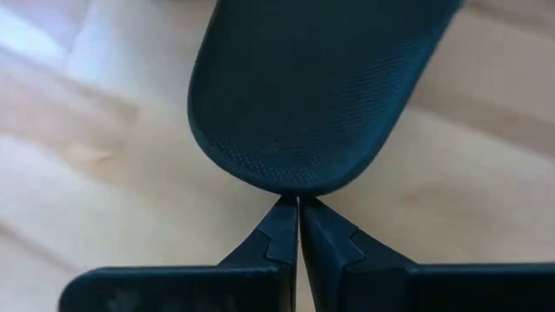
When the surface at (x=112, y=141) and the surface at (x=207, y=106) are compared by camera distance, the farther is the surface at (x=112, y=141).
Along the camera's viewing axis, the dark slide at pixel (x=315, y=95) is 10.4 cm out.
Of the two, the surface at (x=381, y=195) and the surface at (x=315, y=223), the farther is the surface at (x=381, y=195).
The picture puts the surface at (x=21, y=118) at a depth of 15.5 cm.
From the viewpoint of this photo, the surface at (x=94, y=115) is 14.6 cm away.
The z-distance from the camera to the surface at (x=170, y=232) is 13.6 cm.
